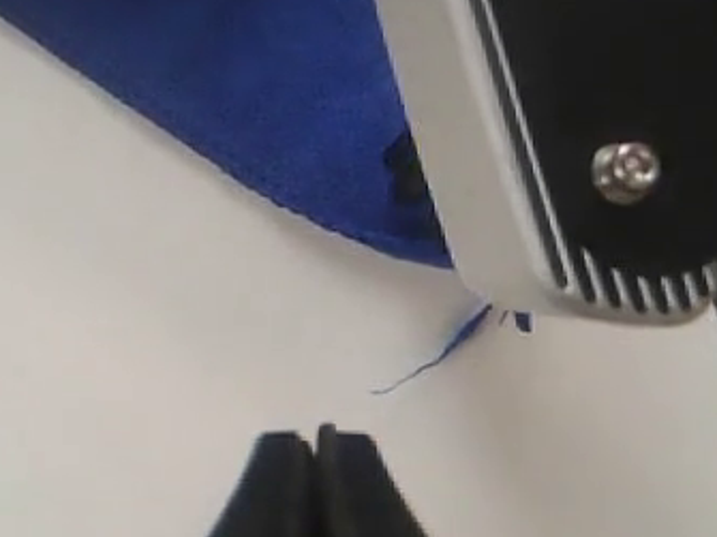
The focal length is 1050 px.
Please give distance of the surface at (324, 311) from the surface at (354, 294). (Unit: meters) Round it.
0.01 meters.

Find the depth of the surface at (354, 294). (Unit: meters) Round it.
0.28 meters.

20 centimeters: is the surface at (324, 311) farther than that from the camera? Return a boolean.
True

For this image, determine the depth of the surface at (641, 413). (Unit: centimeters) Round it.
30 centimeters.

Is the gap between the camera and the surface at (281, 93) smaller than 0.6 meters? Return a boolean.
True

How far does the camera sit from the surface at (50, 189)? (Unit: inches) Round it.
11 inches.

